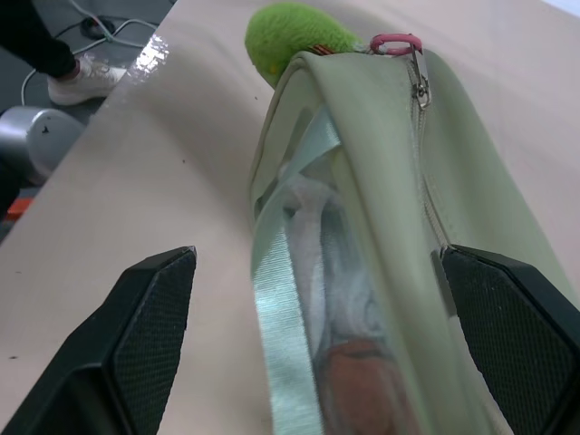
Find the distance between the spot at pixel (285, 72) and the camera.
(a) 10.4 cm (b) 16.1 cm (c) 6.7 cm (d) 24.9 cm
(b)
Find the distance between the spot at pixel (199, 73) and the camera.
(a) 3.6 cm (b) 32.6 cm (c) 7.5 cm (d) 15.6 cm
(b)
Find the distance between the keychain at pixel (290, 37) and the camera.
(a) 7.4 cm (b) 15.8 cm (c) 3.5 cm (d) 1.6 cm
(b)
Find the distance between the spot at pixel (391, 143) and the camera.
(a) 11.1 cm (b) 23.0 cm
(a)
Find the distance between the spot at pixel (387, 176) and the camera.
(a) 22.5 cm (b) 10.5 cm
(b)
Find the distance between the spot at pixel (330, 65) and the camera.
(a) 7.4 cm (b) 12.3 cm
(b)
